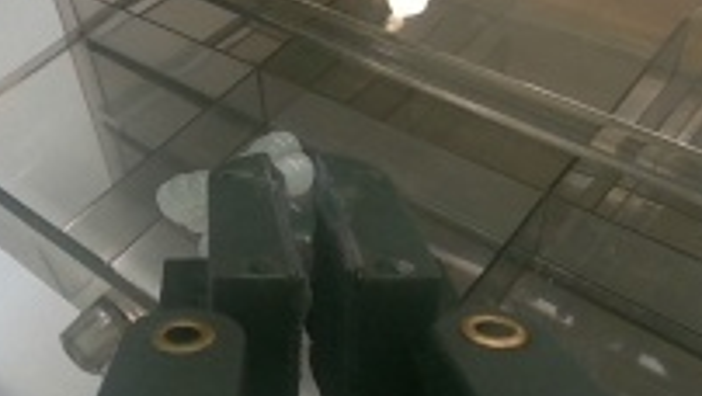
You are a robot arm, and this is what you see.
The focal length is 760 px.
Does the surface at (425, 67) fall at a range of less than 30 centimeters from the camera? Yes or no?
yes

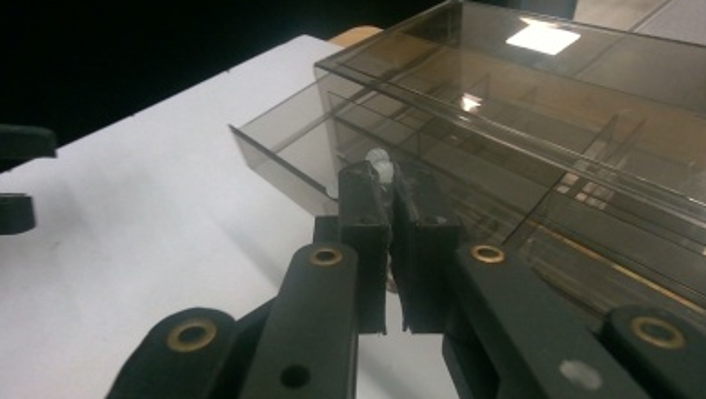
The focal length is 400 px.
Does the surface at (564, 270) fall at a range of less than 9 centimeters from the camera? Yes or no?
no

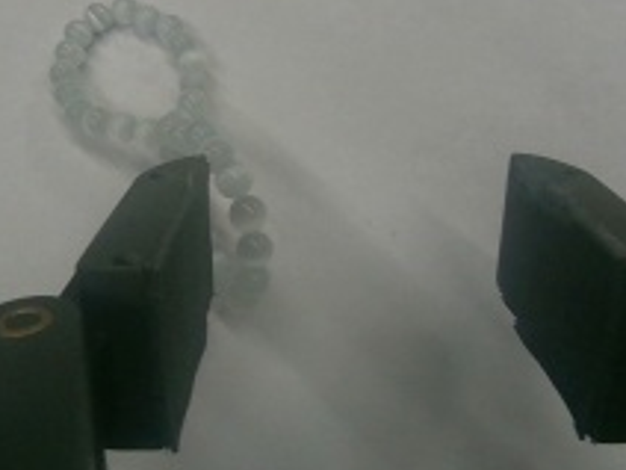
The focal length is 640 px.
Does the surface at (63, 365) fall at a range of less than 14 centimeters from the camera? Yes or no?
yes

